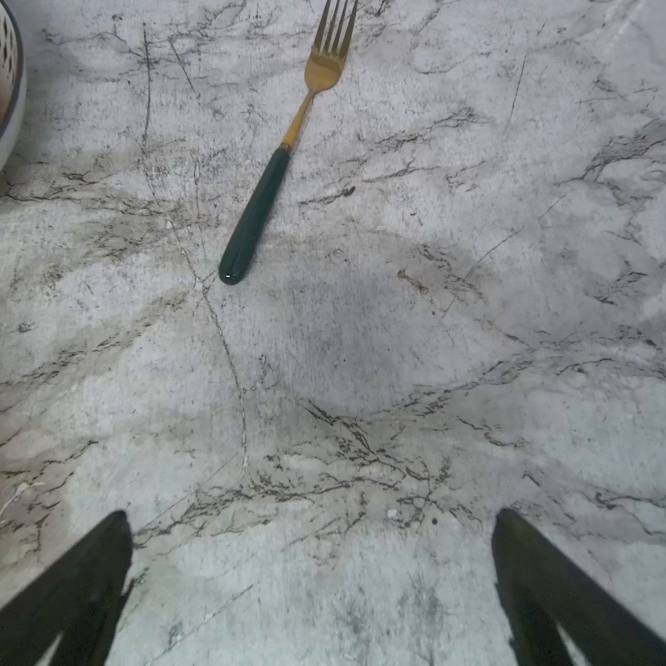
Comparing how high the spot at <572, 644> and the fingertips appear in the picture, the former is lower.
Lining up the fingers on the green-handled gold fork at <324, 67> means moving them 0.2 inches to the right and 4.7 inches up.
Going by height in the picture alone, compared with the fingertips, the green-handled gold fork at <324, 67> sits higher.
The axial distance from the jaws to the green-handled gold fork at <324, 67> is 9.2 inches.
